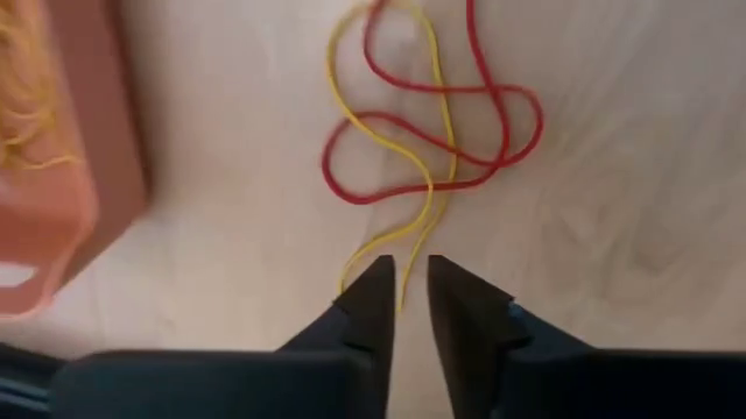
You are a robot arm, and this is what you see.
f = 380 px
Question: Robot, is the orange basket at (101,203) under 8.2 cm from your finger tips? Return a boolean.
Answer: false

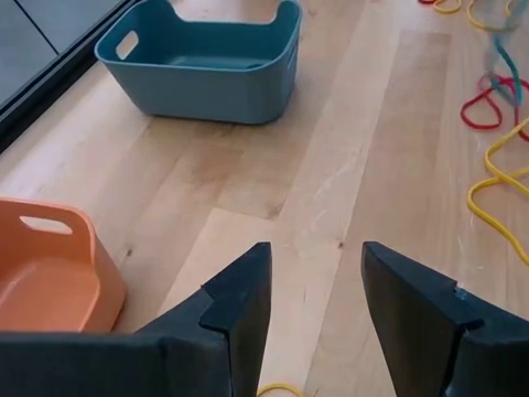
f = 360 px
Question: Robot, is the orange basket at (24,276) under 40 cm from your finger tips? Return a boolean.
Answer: true

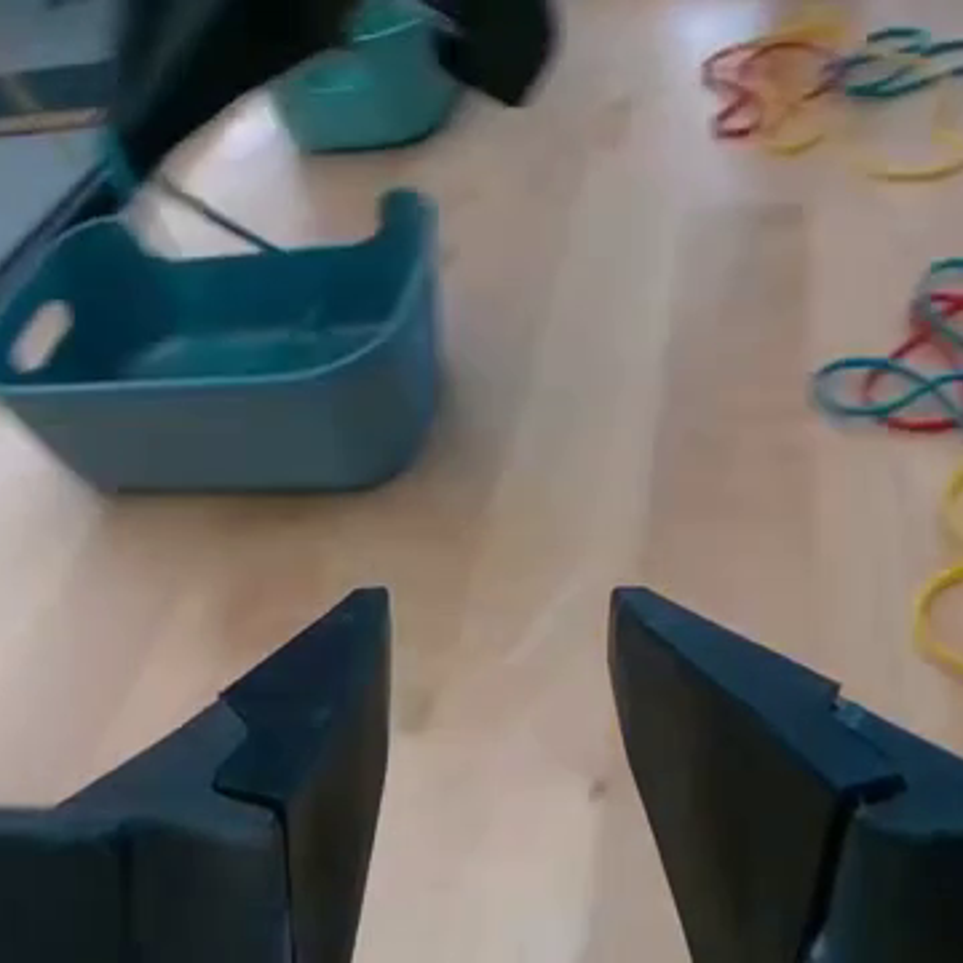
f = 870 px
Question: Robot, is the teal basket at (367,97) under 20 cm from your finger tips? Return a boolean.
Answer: false

